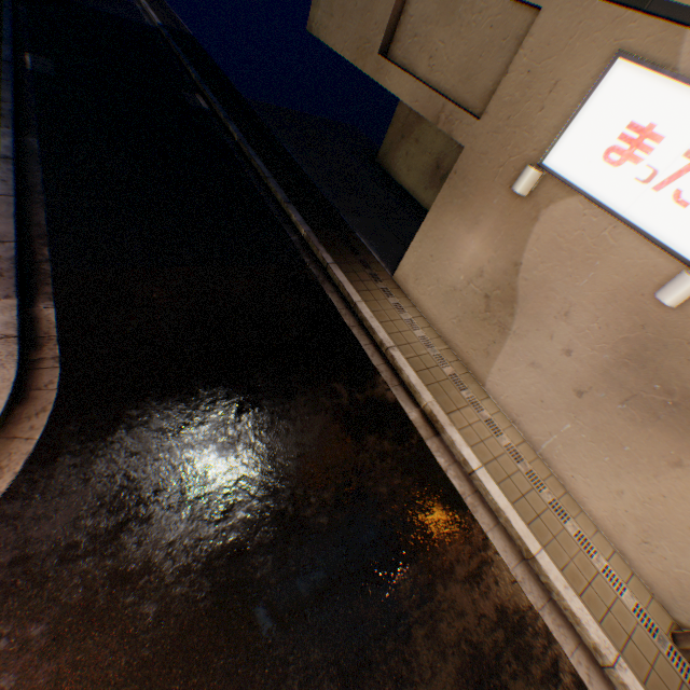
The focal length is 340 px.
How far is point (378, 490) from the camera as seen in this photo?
5.18 metres

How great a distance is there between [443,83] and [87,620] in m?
10.2

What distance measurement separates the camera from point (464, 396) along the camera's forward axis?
6934 mm

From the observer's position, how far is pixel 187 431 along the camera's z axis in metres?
4.75

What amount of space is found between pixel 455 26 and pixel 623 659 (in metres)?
10.9

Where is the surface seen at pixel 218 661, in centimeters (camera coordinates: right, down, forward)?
(-124, 310, 338)

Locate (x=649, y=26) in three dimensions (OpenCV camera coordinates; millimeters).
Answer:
(3962, -4145, 4488)

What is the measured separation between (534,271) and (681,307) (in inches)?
81.0

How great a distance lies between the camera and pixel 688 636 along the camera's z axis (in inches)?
190

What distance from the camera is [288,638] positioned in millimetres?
3682

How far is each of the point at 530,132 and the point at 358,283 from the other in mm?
4308

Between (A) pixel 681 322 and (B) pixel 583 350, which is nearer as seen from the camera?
(A) pixel 681 322

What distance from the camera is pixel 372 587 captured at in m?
4.29

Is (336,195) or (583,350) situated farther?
(336,195)

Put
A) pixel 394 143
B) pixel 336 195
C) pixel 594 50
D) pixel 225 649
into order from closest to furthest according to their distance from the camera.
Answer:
pixel 225 649
pixel 594 50
pixel 336 195
pixel 394 143

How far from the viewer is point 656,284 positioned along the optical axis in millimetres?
4816

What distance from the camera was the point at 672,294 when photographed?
439 cm

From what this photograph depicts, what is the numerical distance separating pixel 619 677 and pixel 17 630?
678cm

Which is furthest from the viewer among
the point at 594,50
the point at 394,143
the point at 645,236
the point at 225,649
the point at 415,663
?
the point at 394,143

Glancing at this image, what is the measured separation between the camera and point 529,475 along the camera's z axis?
6.13 metres

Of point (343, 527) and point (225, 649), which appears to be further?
point (343, 527)

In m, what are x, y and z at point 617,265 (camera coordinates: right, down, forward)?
(4.06, -1.18, 5.14)

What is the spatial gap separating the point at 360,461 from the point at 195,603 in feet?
8.79
